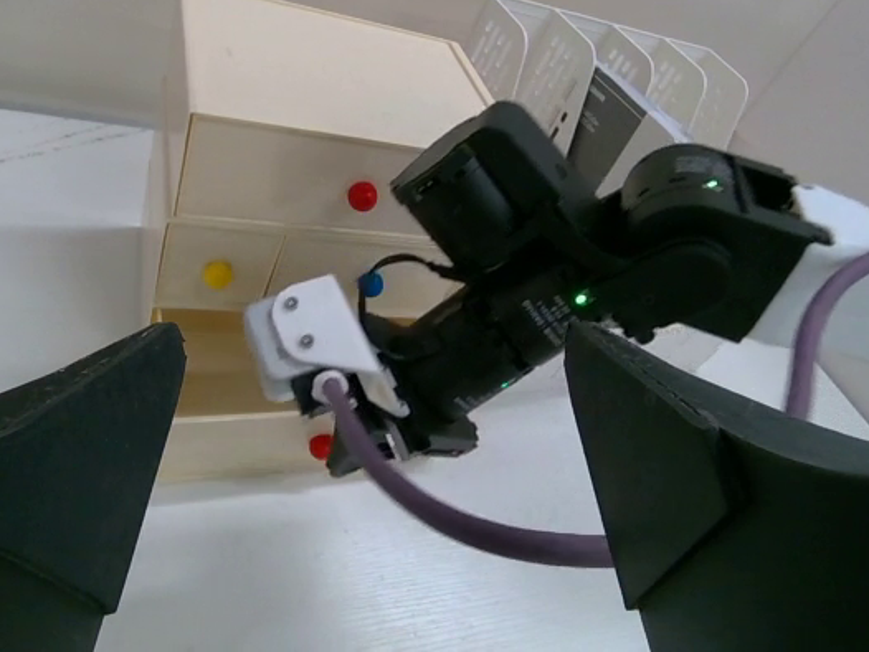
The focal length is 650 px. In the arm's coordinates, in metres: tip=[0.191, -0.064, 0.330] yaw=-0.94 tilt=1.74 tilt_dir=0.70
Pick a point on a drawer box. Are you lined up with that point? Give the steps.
Drawer box: pixel (248, 251)
Going straight down, the gripper lands: below the image
Error right in the image ≈ -0.029 m
Error up in the image ≈ 0.228 m
Image right, in the arm's axes = (cos(yaw), sin(yaw)) = (cos(-0.94), sin(-0.94)) = (0.590, -0.808)
Image up, in the arm's axes = (-sin(yaw), cos(yaw)) = (0.808, 0.590)
Move = error right × image right + error up × image up = -0.029 × (0.590, -0.808) + 0.228 × (0.808, 0.590) = (0.167, 0.158) m
New position = tip + move = (0.191, -0.064) + (0.167, 0.158) = (0.358, 0.094) m
Distance to move = √(0.167² + 0.158²) = 0.230 m
Lined up (within 0.02 m)? 0.230 ≥ 0.02, so no
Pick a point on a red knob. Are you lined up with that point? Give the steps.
Red knob: pixel (362, 193)
Going straight down, the gripper lands: below the image
Error right in the image ≈ 0.029 m
Error up in the image ≈ 0.236 m
Image right, in the arm's axes = (cos(yaw), sin(yaw)) = (cos(-0.94), sin(-0.94)) = (0.590, -0.808)
Image up, in the arm's axes = (-sin(yaw), cos(yaw)) = (0.808, 0.590)
Move = error right × image right + error up × image up = 0.029 × (0.590, -0.808) + 0.236 × (0.808, 0.590) = (0.208, 0.116) m
New position = tip + move = (0.191, -0.064) + (0.208, 0.116) = (0.399, 0.052) m
Distance to move = √(0.208² + 0.116²) = 0.238 m
Lined up (within 0.02 m)? 0.238 ≥ 0.02, so no
